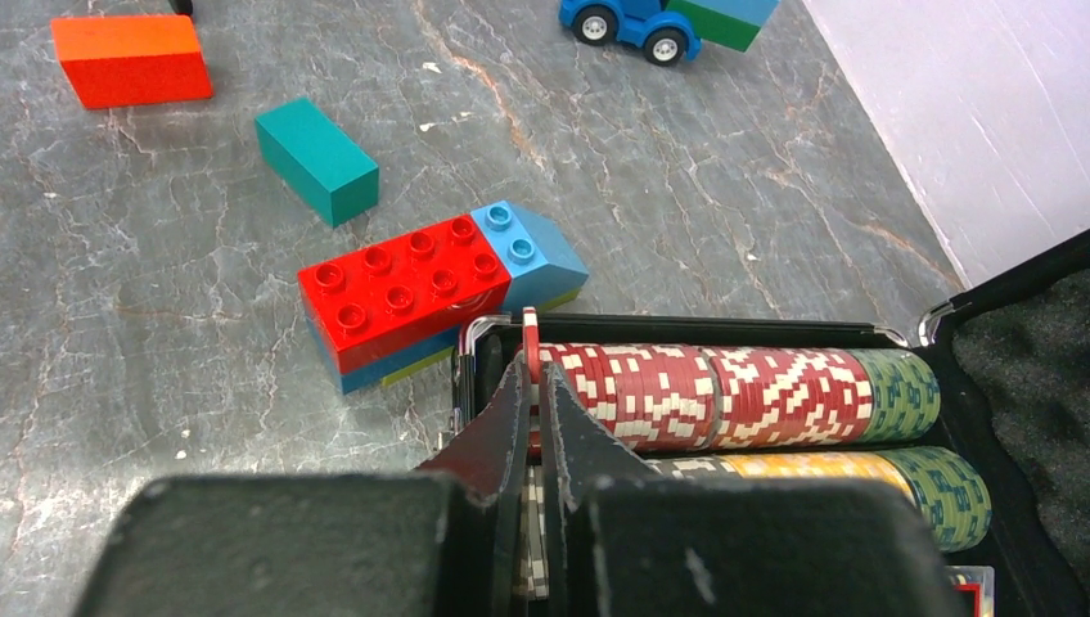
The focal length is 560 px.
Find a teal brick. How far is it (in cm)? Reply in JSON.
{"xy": [315, 157], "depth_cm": 22.8}
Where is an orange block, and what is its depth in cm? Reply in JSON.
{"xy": [130, 58], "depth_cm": 22.9}
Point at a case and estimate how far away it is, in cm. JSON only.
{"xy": [1004, 334], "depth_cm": 22.8}
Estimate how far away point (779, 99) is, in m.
0.387
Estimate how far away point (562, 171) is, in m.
0.296
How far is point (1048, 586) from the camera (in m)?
0.198
